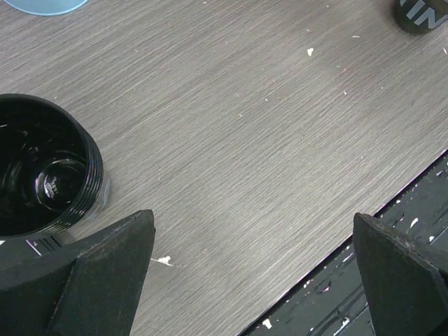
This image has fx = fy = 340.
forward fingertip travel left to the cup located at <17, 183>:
82 mm.
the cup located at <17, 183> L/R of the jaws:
Left.
